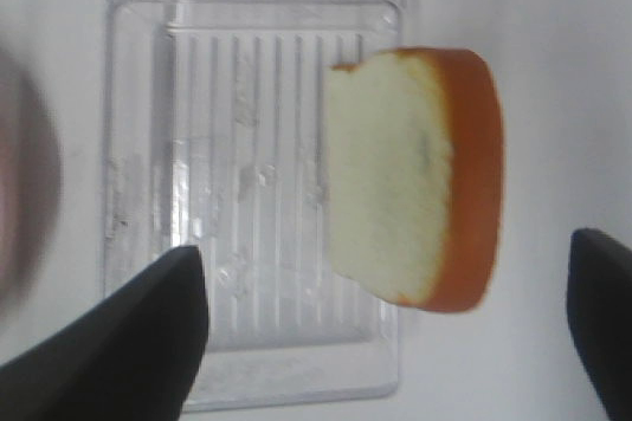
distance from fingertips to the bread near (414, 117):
0.10 m
